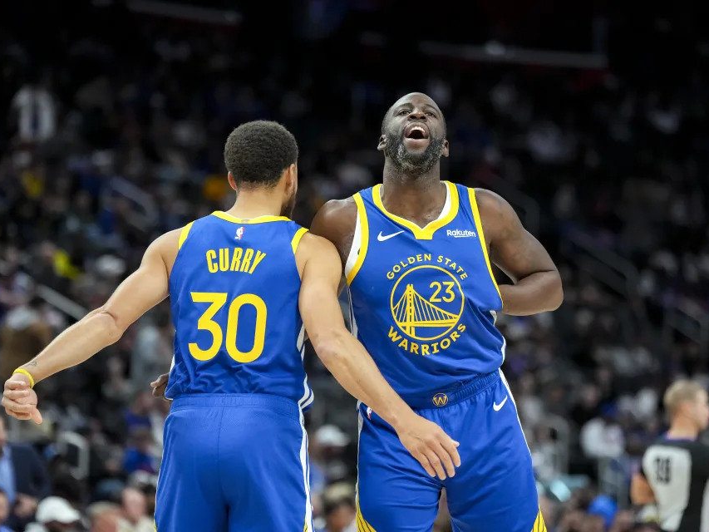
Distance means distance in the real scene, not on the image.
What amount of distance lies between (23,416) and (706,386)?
28.5m

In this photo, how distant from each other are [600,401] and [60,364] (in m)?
25.1

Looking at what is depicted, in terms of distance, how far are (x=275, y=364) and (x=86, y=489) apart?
12868 millimetres

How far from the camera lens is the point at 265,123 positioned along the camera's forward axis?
1073cm

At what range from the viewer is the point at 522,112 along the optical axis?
49938 mm

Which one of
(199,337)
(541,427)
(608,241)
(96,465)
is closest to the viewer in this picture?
(199,337)

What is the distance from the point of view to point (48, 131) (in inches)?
1415

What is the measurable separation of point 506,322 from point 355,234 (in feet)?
82.0

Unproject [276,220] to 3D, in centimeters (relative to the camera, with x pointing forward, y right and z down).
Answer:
(1042, -35, -20)

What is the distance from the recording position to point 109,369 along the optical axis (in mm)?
26796

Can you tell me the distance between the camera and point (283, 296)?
10000 millimetres

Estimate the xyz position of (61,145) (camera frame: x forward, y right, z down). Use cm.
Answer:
(3425, -429, -176)

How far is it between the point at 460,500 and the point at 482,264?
1110 millimetres

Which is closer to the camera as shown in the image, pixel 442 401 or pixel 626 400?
pixel 442 401

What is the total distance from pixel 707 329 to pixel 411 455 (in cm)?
3061

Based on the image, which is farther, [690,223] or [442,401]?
[690,223]

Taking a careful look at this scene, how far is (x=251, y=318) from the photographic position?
9.90 metres

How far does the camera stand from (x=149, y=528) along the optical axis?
61.8 feet

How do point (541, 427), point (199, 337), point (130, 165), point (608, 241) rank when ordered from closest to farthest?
point (199, 337), point (541, 427), point (130, 165), point (608, 241)

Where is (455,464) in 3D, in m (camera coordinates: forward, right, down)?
(9.89, 0.43, 0.84)

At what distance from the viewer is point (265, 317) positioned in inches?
390

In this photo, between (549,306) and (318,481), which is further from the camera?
(318,481)

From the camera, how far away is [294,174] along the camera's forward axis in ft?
35.3
